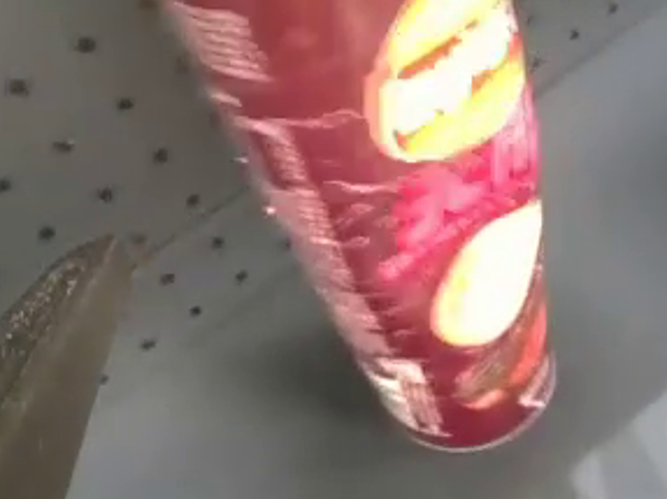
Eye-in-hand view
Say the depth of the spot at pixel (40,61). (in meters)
I'd estimate 0.238 meters.
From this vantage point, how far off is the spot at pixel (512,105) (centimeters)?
The depth is 17.8 centimeters.
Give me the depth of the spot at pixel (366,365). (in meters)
The depth is 0.241 meters.
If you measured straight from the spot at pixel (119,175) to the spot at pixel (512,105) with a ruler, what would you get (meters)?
Somewhere around 0.151 meters.
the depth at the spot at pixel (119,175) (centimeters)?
That's 27.4 centimeters.
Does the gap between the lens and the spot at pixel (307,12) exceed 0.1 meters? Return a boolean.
True
